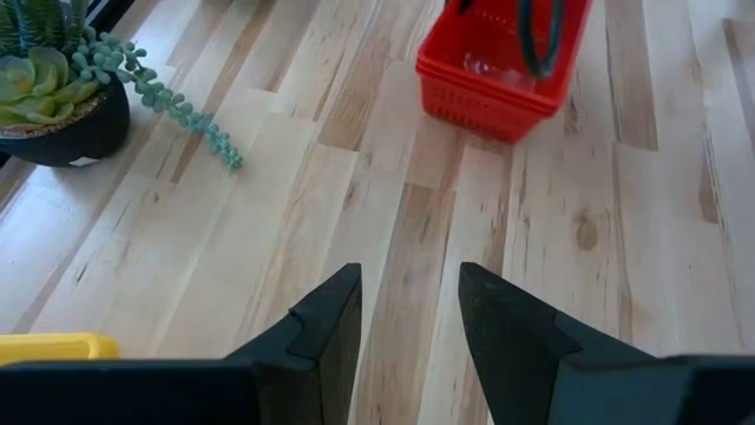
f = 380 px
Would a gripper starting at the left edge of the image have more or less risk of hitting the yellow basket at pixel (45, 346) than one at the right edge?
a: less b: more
b
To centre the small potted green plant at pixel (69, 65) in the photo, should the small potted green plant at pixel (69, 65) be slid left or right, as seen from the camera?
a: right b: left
a
